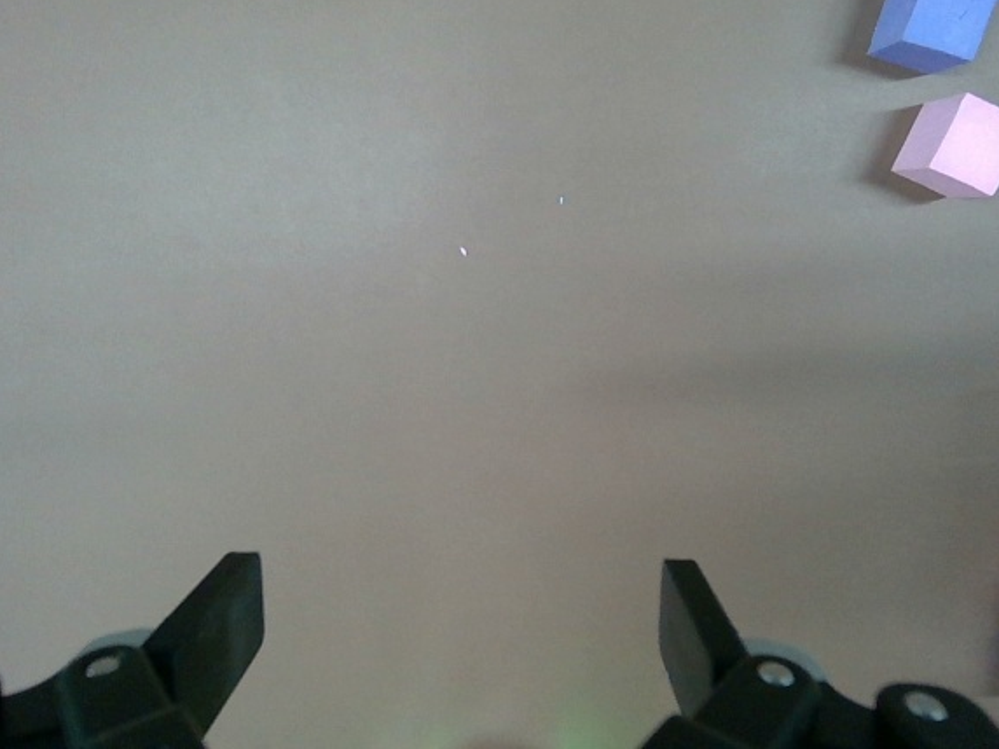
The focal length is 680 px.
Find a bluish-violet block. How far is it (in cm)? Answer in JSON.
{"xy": [936, 14], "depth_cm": 52.6}
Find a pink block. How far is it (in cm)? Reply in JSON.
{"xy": [963, 142], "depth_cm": 54.0}
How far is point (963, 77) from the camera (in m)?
0.59
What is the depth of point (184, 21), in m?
0.59
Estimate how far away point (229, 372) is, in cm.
65.0
